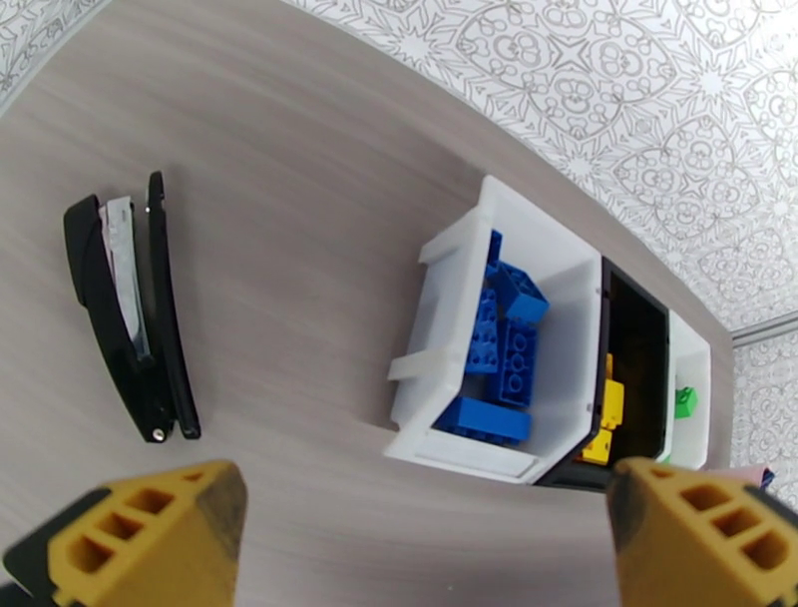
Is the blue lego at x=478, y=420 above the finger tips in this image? Yes
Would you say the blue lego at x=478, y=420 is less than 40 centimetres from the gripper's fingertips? Yes
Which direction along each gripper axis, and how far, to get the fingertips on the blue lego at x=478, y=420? 3.8 centimetres right; 11.1 centimetres down; 13.6 centimetres forward
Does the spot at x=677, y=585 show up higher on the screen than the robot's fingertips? No
